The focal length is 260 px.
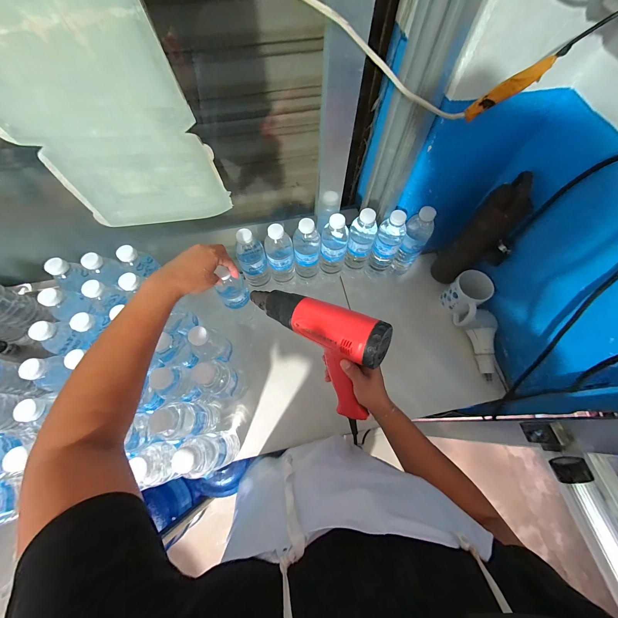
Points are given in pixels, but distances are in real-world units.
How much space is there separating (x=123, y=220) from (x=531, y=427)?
2.744 ft

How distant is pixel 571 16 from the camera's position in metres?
0.31

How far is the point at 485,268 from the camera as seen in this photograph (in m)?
0.59

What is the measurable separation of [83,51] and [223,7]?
61.0 cm

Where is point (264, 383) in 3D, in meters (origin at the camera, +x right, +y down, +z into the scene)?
(-0.101, 0.169, 0.591)

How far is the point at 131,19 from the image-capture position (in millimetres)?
258

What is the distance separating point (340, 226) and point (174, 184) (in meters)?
0.30

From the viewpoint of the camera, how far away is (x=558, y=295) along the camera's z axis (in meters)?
0.47

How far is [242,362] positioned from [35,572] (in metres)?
0.43

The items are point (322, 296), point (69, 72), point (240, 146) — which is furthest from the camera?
point (240, 146)

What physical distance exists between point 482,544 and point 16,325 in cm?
85.6

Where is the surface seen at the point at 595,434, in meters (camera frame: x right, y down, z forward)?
(0.444, 0.194, 0.402)

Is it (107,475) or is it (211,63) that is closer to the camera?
(107,475)

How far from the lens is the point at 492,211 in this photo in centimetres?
48.5

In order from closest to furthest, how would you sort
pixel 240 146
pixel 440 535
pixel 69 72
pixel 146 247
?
pixel 440 535 → pixel 69 72 → pixel 146 247 → pixel 240 146

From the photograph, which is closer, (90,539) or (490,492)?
(90,539)

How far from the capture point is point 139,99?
1.049ft

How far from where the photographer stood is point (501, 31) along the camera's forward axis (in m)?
0.30

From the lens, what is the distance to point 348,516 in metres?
0.24

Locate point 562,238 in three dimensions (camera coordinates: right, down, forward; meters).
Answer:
(0.423, -0.117, 0.433)

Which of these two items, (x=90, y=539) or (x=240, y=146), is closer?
(x=90, y=539)

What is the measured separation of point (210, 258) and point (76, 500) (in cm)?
30.2

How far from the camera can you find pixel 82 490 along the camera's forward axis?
0.22 metres
